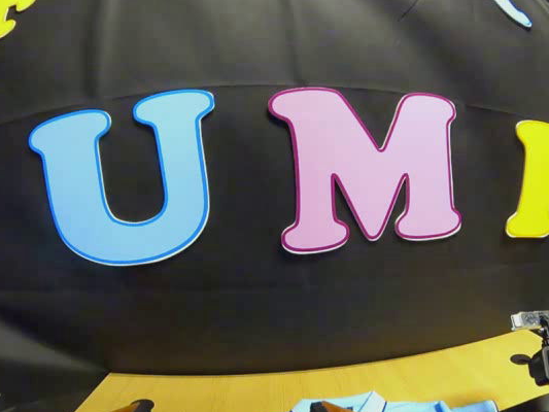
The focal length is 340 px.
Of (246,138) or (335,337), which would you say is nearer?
(246,138)

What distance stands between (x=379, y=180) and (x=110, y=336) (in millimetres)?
623

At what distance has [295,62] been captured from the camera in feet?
1.766

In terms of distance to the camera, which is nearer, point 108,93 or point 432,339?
point 108,93

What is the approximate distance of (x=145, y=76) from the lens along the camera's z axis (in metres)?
0.505

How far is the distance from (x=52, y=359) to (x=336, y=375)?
65.1cm

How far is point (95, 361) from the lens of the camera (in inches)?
22.90

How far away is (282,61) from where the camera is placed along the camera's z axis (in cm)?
53.6

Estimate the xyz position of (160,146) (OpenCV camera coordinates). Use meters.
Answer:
(-0.182, -0.114, 0.508)

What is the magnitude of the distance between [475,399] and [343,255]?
0.416 m

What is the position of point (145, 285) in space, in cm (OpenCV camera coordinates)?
(-23.2, 16.0, 54.5)

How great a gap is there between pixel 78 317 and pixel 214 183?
41.2cm

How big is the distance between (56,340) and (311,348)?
56.0cm

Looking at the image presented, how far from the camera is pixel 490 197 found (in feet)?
1.902

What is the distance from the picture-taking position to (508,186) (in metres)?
0.586

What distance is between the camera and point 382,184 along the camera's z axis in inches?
21.78

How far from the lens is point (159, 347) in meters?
0.582

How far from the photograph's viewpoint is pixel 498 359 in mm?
540

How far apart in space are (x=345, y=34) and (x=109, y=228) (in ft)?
1.962

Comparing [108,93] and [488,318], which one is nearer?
[108,93]

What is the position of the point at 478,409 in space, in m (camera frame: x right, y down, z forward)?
(0.387, 0.379, 0.397)
